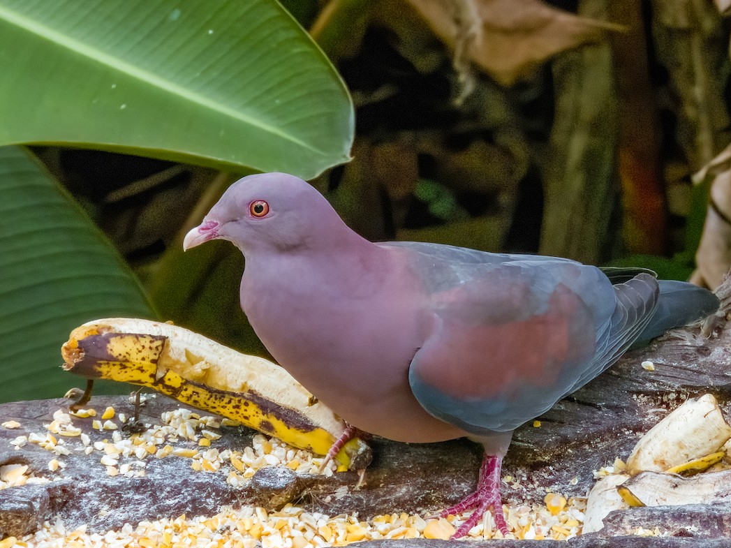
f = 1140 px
**Question:** Is the spot at (685, 100) at a shallower depth than the ripe banana with spots @ (209, 381)?
**Answer:** No.

**Question:** Estimate the distance between the camera and the spot at (709, 520).
**Answer:** 0.53 metres.

**Question:** If I'm looking through this camera, how far away is the pigeon @ (431, 323)?
**Answer:** 0.57 metres.

**Question:** Tell me if the spot at (251, 42) is nearer to the camera than 0.92 metres.
**Answer:** Yes.

**Question:** What's the camera's distance to the spot at (607, 27)?
**Answer:** 0.83 metres.

**Question:** In the actual world, the pigeon @ (431, 323) is how far from the spot at (251, 42)?
**Answer:** 0.19 metres.

**Question:** Could you work out the distance between the ripe banana with spots @ (209, 381) and the spot at (709, 520)?
**Answer:** 0.27 metres.

